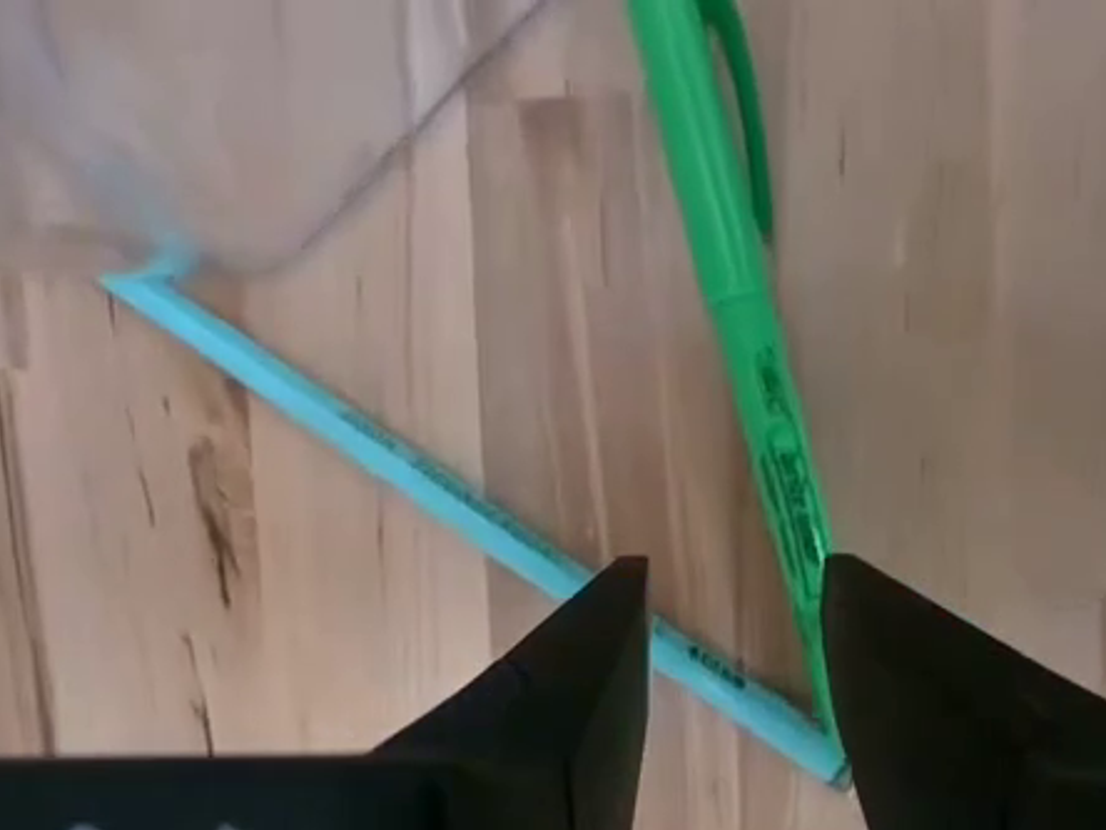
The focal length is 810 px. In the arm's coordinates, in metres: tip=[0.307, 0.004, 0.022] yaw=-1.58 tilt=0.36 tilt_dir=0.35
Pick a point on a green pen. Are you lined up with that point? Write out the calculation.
Green pen: at (728, 210)
Going straight down, the gripper lands at: (753, 551)
Gap right in the image ≈ -0.005 m
Gap up in the image ≈ 0.057 m
Image right, in the arm's axes = (cos(yaw), sin(yaw)) = (cos(-1.58), sin(-1.58)) = (-0.009, -1.000)
Image up, in the arm's axes = (-sin(yaw), cos(yaw)) = (1.000, -0.009)
Move = gap right * image right + gap up * image up = -0.005 * (-0.009, -1.000) + 0.057 * (1.000, -0.009) = (0.057, 0.004) m
Goal = tip + move = (0.307, 0.004) + (0.057, 0.004) = (0.364, 0.008) m
Distance to move = sqrt(0.057^2 + 0.004^2) = 0.057 m
Lined up (within 0.02 m)? 0.057 >= 0.02, so no
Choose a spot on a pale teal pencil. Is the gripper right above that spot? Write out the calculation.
Pale teal pencil: at (394, 462)
Going straight down, the gripper lands at: (753, 551)
Gap right in the image ≈ -0.063 m
Gap up in the image ≈ 0.015 m
Image right, in the arm's axes = (cos(yaw), sin(yaw)) = (cos(-1.58), sin(-1.58)) = (-0.009, -1.000)
Image up, in the arm's axes = (-sin(yaw), cos(yaw)) = (1.000, -0.009)
Move = gap right * image right + gap up * image up = -0.063 * (-0.009, -1.000) + 0.015 * (1.000, -0.009) = (0.016, 0.063) m
Goal = tip + move = (0.307, 0.004) + (0.016, 0.063) = (0.323, 0.067) m
Distance to move = sqrt(0.016^2 + 0.063^2) = 0.065 m
Lined up (within 0.02 m)? 0.065 >= 0.02, so no
